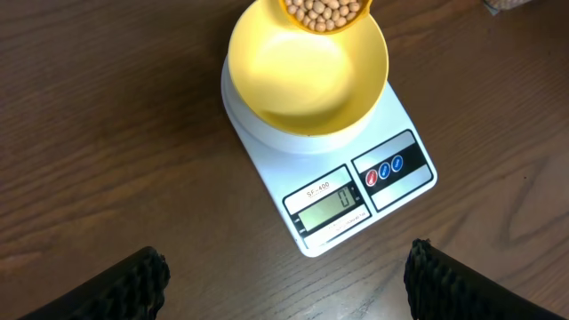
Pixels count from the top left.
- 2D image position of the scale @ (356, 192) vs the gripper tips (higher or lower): Higher.
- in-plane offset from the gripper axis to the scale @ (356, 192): Right 64mm; down 71mm.
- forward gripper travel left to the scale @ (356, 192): 156mm.
